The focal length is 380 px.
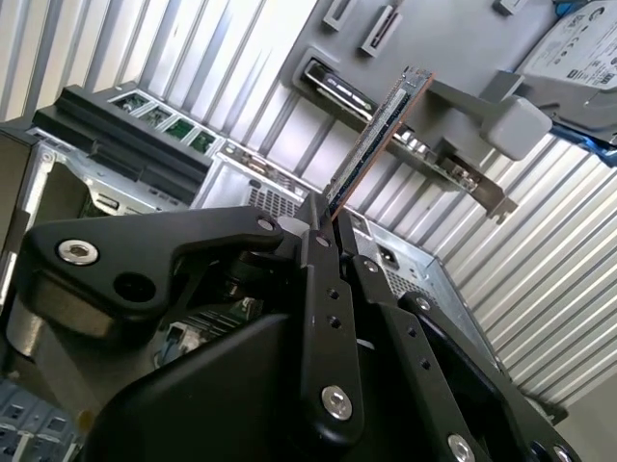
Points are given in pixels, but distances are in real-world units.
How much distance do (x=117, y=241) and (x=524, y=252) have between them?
0.45 metres

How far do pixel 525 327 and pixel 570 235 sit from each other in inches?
5.25

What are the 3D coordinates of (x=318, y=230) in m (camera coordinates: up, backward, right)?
(0.000, -0.123, 0.004)

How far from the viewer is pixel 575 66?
0.27 metres

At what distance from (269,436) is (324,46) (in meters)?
0.32

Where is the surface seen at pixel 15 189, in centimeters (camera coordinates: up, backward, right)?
(2.2, -20.0, -15.4)

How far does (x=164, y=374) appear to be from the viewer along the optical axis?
61mm

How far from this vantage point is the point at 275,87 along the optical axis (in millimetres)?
335

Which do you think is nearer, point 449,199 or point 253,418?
point 253,418

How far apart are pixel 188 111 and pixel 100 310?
0.31 metres

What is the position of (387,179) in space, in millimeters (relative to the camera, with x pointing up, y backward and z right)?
(51, -381, 80)

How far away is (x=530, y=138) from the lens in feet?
0.72

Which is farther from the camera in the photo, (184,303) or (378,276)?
(378,276)

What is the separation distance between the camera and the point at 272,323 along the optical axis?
84 mm

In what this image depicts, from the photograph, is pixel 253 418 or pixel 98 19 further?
pixel 98 19

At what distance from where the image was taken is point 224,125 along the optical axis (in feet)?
1.15

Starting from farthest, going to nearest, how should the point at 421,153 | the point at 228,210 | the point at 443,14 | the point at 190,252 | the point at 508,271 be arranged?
the point at 508,271
the point at 443,14
the point at 421,153
the point at 228,210
the point at 190,252

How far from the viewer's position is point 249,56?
323mm

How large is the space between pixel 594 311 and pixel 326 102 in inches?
16.55

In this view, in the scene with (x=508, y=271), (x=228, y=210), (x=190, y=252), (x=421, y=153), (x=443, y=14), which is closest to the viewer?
(x=190, y=252)

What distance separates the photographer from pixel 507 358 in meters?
0.50

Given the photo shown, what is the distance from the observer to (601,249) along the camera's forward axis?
0.43 m

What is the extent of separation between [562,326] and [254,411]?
53.9 centimetres
